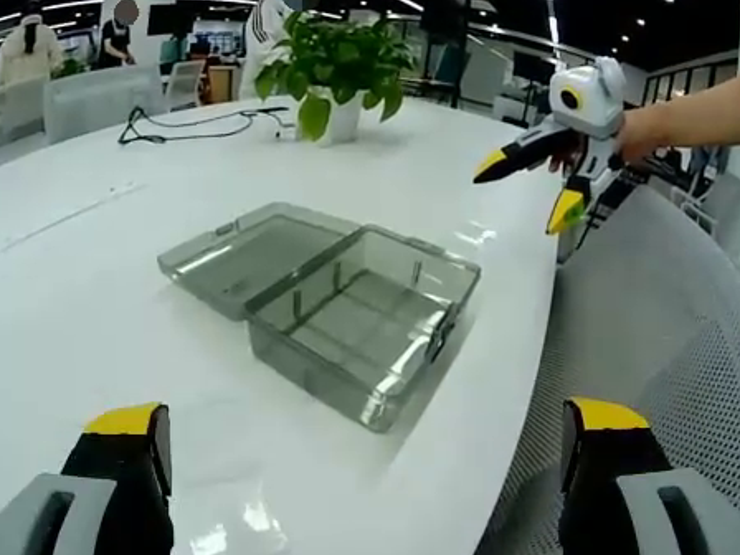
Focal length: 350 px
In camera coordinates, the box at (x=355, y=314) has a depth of 28.6 cm.
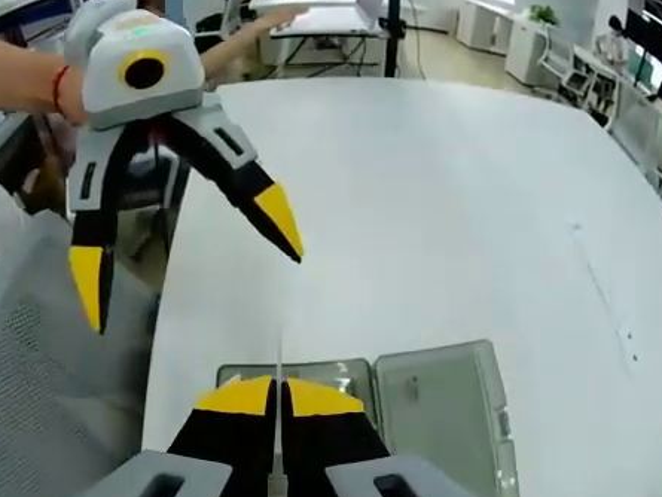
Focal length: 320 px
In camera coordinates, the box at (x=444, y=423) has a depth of 21.3 cm.
